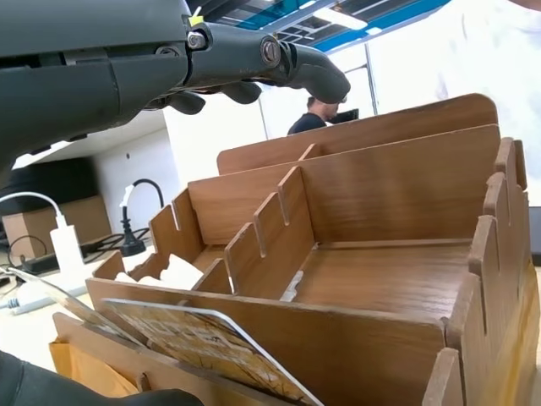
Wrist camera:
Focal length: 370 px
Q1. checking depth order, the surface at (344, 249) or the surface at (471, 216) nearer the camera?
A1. The surface at (471, 216).

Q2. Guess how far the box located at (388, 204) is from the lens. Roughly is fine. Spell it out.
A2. Eighteen centimetres.

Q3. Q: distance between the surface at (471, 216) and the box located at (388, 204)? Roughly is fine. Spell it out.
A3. Three centimetres.

